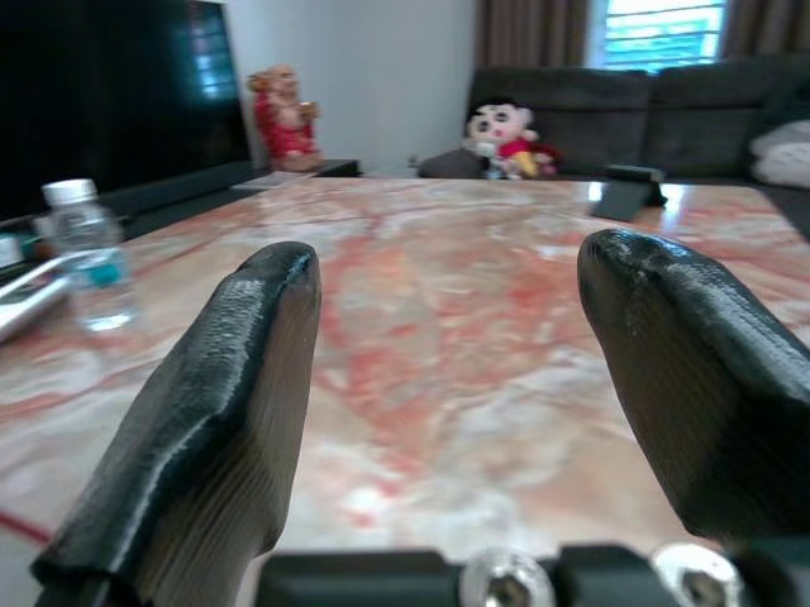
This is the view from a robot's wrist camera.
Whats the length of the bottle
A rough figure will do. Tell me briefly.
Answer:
The maximum extent of the bottle is roughly 14cm.
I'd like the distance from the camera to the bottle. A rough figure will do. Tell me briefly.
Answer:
From where the picture was taken, the bottle is about 46cm away.
